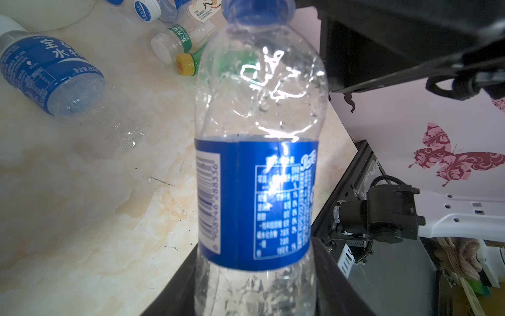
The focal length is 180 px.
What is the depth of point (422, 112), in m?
0.484
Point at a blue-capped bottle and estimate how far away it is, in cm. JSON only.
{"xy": [267, 211], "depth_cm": 5.8}
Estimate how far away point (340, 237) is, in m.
0.375
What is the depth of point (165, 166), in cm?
25.1
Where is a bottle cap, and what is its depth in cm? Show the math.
Pixel: (146, 12)
Edge pixels: (136, 11), (160, 11)
Apparent size = 160 - 136 = 24 px
Actual size ≈ 3.6 cm
Distance = focal length * actual size / apparent size = 180 * 3.6 / 24 = 27.0 cm
